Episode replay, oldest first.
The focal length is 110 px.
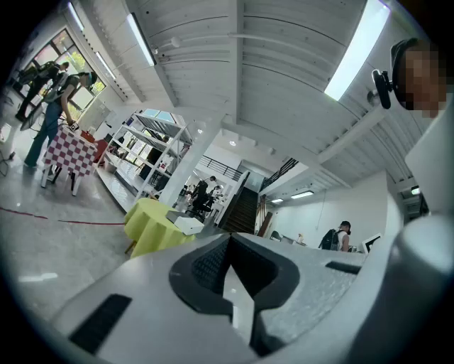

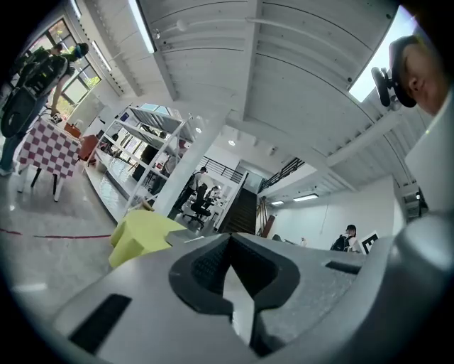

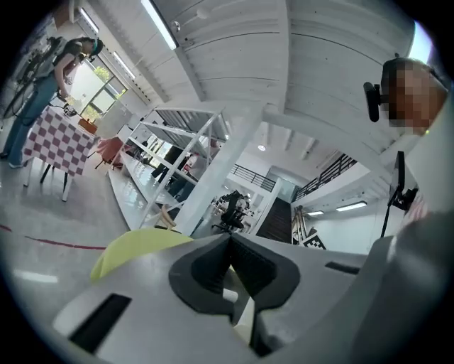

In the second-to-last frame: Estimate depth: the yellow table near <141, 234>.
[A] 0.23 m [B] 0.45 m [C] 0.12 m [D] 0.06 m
[B]
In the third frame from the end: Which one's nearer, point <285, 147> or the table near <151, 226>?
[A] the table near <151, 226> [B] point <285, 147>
[A]
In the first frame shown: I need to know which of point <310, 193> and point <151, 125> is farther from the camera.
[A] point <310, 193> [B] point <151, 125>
[A]
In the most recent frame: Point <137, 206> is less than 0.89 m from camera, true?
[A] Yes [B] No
[B]
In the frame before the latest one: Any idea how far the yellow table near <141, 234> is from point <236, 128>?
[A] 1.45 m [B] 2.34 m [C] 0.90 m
[B]
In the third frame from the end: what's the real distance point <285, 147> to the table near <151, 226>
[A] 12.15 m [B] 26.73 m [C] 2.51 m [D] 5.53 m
[C]
